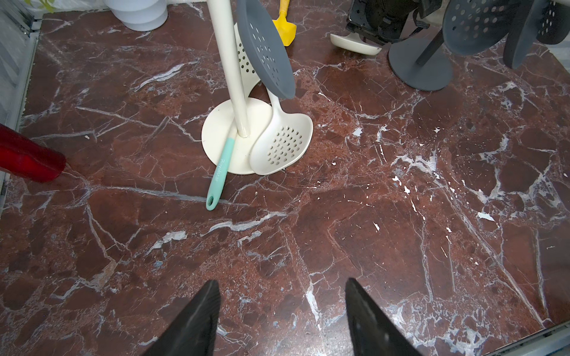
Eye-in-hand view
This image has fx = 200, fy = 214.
Relative to the gripper, the teal handle seen at x=218, y=179 is on the left.
The along-axis distance from the fingertips to the teal handle seen at x=218, y=179 works out to 20.0 cm.
